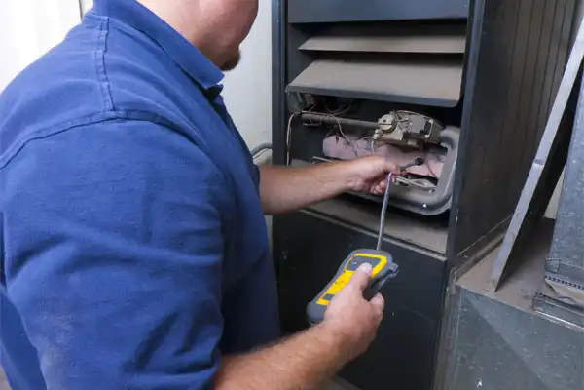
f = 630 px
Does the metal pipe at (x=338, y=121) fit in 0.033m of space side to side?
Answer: Yes
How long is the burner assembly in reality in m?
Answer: 0.41m
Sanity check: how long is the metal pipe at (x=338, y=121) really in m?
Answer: 0.20m
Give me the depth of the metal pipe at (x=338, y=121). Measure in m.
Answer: 1.59m
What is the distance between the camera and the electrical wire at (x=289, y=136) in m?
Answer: 1.67m
